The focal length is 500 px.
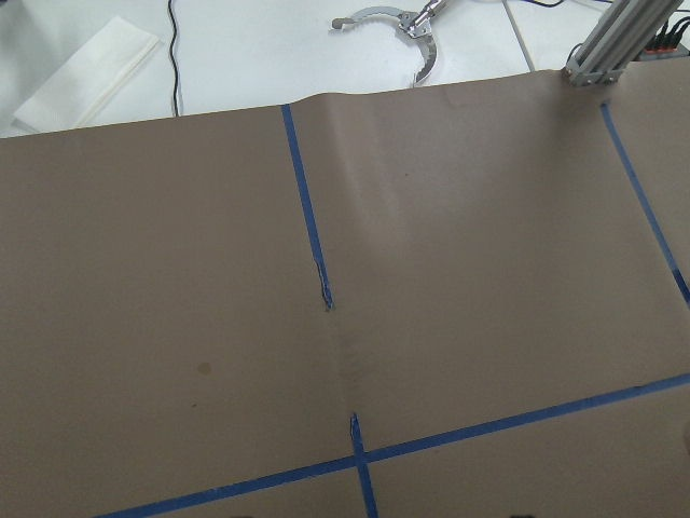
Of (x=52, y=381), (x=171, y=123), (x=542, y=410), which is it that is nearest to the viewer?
(x=52, y=381)

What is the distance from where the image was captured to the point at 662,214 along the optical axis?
59.3 cm

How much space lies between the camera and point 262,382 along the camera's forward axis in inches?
19.11

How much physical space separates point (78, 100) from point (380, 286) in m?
0.49

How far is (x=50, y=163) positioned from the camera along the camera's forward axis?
54.1cm

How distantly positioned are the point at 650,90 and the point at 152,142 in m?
0.63

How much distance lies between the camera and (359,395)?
490 mm

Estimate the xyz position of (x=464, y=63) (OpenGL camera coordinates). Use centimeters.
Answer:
(18.3, 30.7, -77.5)

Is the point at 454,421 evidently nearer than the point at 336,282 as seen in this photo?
Yes

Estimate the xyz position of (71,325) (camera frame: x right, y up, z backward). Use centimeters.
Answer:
(-26.6, -6.1, -48.6)

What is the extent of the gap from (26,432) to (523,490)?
1.515 ft

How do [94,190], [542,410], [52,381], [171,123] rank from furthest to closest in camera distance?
[171,123] → [94,190] → [542,410] → [52,381]

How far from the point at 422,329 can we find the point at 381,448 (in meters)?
0.12

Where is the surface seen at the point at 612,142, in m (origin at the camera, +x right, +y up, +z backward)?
(0.332, 0.148, -0.621)

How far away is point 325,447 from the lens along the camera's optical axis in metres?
0.47

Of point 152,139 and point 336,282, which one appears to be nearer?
point 336,282

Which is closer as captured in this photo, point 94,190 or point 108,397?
point 108,397

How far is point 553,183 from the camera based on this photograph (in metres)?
0.59

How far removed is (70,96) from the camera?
683mm

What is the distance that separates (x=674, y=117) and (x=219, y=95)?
61.0cm

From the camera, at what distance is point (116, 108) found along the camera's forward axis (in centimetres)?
68.7

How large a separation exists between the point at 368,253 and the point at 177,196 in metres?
0.21

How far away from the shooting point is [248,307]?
20.04 inches
